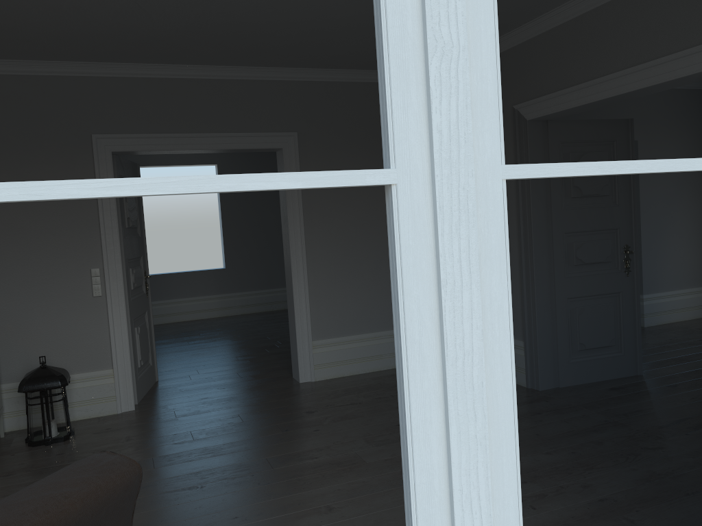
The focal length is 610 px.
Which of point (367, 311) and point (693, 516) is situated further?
point (367, 311)

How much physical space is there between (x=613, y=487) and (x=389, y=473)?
1.14 meters

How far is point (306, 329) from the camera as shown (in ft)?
17.6

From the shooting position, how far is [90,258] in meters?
4.75

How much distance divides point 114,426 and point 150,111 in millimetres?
2457

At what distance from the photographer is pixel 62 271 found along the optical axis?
468cm

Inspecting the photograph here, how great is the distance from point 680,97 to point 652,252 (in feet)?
5.90

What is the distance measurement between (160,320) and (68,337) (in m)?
4.76

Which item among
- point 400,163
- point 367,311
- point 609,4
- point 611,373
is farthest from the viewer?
point 367,311

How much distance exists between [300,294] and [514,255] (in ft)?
6.07

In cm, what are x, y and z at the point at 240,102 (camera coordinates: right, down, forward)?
(-93, -132, 513)

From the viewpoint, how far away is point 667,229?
6917mm

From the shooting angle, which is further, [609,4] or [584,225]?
[584,225]

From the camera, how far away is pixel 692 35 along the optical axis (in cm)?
325

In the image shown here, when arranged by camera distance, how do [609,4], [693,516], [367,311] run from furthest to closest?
[367,311]
[609,4]
[693,516]

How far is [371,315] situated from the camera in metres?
5.63

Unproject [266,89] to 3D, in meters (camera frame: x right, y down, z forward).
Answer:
(-0.72, -1.45, 5.20)

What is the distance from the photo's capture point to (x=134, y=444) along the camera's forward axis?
4099 mm

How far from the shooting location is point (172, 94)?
4926 mm

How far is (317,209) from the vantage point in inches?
213

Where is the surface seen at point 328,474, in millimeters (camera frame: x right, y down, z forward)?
(-128, 1206, 3394)

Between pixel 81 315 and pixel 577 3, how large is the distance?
13.8ft
